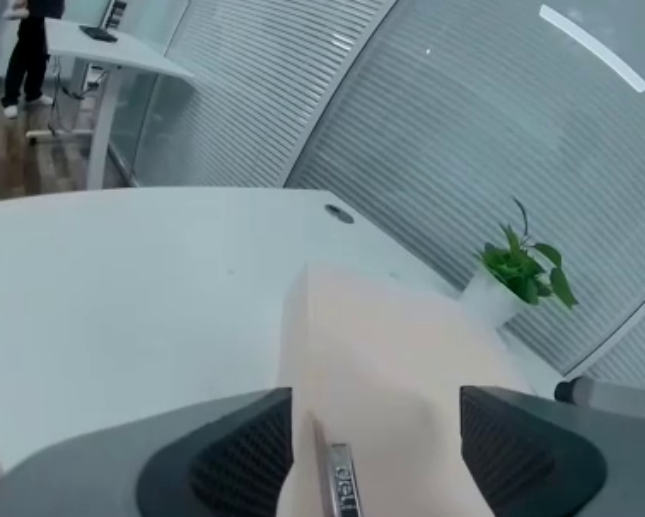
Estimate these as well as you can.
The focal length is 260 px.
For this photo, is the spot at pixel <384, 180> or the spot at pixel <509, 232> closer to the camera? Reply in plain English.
The spot at pixel <509, 232>, I think.
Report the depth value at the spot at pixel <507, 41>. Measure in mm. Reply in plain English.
The camera is 433 millimeters from the spot at pixel <507, 41>.
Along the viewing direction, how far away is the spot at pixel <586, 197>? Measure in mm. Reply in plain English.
That's 419 millimeters.
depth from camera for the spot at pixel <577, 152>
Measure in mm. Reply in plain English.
Its depth is about 410 millimeters.
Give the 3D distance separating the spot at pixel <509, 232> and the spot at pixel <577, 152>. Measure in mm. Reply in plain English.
Roughly 374 millimeters.
